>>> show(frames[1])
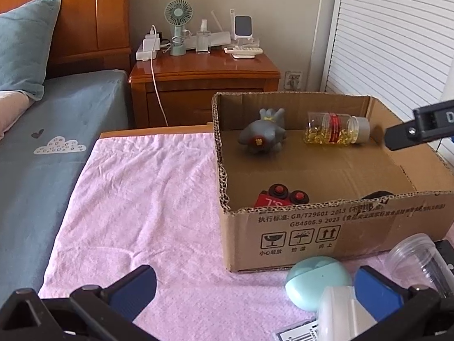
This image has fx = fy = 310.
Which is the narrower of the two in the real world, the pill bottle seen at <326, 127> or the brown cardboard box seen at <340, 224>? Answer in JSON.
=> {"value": "pill bottle"}
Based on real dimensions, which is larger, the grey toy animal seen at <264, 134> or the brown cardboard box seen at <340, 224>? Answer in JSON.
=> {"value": "brown cardboard box"}
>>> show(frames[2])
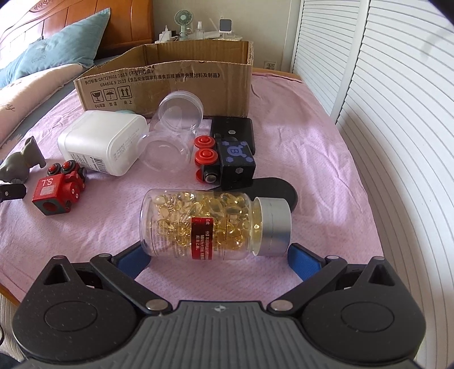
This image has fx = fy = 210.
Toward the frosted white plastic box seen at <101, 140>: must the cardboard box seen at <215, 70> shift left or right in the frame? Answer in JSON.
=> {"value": "left"}
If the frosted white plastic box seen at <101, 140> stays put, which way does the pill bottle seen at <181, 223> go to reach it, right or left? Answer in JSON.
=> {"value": "left"}
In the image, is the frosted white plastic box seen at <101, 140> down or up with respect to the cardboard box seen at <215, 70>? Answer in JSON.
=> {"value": "down"}
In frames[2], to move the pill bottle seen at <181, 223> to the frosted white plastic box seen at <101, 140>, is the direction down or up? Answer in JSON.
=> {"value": "up"}
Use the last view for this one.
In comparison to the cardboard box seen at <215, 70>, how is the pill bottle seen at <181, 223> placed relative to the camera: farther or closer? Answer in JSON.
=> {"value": "closer"}
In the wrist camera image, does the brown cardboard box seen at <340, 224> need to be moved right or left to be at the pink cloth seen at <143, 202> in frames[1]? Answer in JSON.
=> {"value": "left"}
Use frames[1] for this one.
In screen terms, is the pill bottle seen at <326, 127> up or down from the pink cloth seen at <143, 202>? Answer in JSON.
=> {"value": "up"}
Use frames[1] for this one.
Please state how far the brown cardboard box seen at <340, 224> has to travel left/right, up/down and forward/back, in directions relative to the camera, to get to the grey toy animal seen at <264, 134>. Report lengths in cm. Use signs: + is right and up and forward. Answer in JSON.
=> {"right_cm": -6.0, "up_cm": 9.6, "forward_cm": 11.3}
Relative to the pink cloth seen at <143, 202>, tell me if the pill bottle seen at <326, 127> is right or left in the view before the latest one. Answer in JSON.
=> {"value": "right"}
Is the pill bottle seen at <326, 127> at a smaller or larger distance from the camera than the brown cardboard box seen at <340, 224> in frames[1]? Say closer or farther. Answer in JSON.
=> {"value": "farther"}
